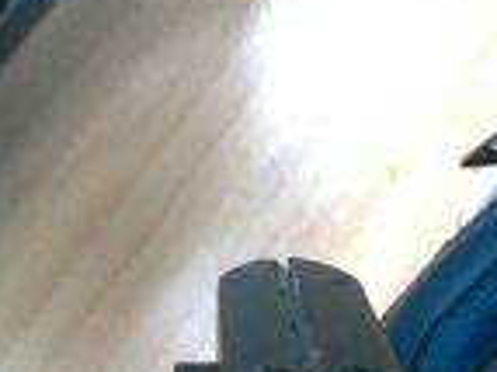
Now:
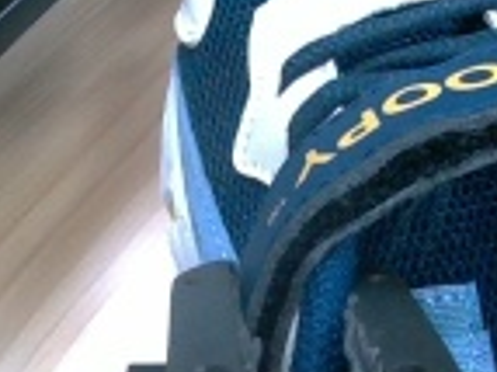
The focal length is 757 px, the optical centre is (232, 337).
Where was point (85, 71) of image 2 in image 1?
[83, 122]
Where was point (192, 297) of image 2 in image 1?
on the gripper
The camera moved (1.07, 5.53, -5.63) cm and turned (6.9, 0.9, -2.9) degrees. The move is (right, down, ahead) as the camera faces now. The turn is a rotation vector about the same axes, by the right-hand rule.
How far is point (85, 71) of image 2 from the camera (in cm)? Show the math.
Match in image 1: (83, 122)
Lens distortion: small
Corrected for the turn = (83, 122) rotated by (-6.9, -0.9, 2.9) degrees = (83, 210)
Disparity in y = 210 - 71 = 139 px
Pixels from centre = 210 - 337 = -127 px
Depth = (focal length × move down - pixels from centre × move ahead) / disparity = (757 × 5.53 - (-127) × (-5.63)) / 139 = (4186.21 - 715.01) / 139 = 3471.2 / 139 = 25.0 cm
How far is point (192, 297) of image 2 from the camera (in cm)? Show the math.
Match in image 1: it moves with the camera, so can't triangulate
Depth ≈ 10.0 cm
